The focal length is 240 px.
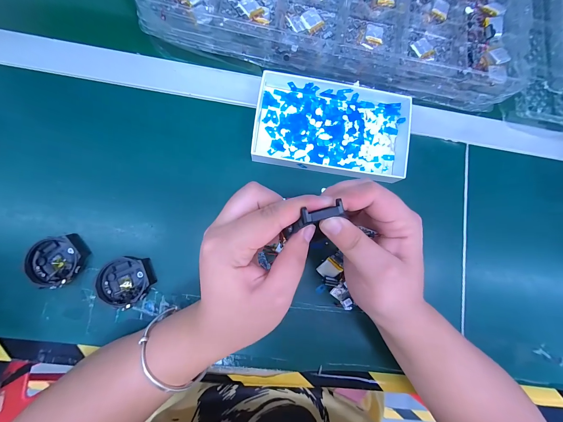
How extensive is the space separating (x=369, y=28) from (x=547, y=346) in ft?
1.432

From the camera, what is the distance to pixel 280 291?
152mm

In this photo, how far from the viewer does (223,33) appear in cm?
27.0

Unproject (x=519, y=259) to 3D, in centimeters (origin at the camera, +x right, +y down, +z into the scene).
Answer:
(33.5, 6.8, 33.9)

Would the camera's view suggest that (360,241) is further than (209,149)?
No

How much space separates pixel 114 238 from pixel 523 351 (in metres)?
0.492

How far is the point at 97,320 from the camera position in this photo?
0.246 meters

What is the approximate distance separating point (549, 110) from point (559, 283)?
0.228 meters

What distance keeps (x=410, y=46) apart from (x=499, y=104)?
0.150 m

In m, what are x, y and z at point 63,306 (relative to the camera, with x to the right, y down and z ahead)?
(-0.223, 0.098, 0.245)

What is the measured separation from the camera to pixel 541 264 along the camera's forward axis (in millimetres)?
333

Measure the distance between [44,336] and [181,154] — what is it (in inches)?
8.92

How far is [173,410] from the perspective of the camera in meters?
0.285

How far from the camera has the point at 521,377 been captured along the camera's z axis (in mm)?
282

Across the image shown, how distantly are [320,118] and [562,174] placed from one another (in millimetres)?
333

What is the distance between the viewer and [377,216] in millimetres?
167

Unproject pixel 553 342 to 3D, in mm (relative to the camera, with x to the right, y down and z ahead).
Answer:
(330, 159, 292)

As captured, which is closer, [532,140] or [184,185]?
[184,185]

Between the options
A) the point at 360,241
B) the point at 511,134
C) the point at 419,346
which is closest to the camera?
the point at 360,241

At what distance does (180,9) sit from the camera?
0.834 feet

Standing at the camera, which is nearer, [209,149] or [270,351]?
[270,351]

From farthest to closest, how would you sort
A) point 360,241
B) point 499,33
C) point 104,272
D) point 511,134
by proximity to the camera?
point 511,134
point 499,33
point 104,272
point 360,241

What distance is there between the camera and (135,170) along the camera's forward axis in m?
0.274
